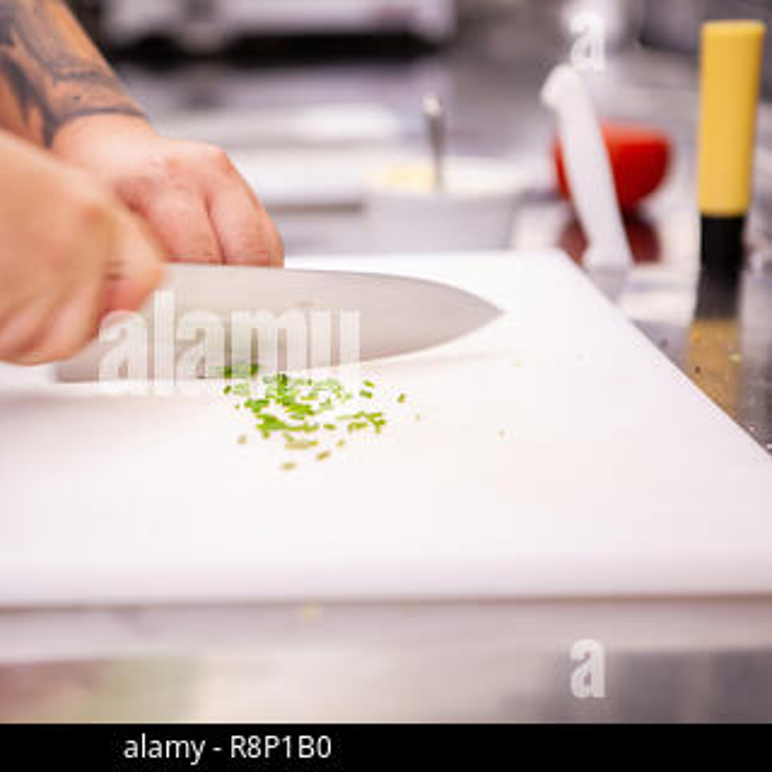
> Give me the range from the camera to the red object in background near x=628, y=162.
Somewhere near 1.227 metres.
> Roughly how far is the point at x=486, y=271 from the red object in background near x=628, y=162 in the actual scene?
0.227 metres or so.
> Estimate how far from the lens the point at x=324, y=420 is.
The depth is 0.831 metres.
> What's the camera depth reading for the point at x=406, y=394?
About 0.865 metres from the camera.
> If I'm looking through this camera, how far away is the point at x=486, y=271?
Somewhere near 1.046 metres.
